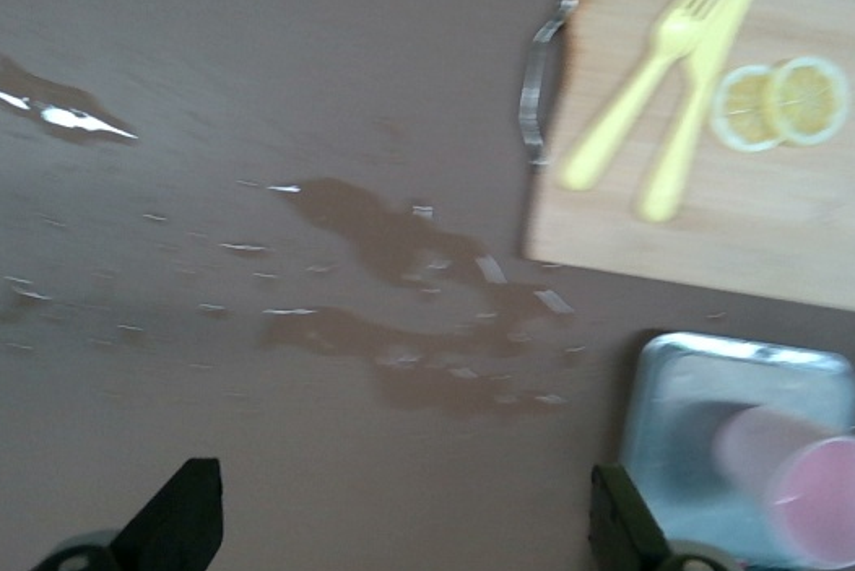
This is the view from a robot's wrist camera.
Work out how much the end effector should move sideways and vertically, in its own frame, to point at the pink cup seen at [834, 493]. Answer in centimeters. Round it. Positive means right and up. (+22, -8)
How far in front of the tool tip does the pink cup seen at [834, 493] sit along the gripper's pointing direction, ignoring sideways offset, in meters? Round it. 0.17
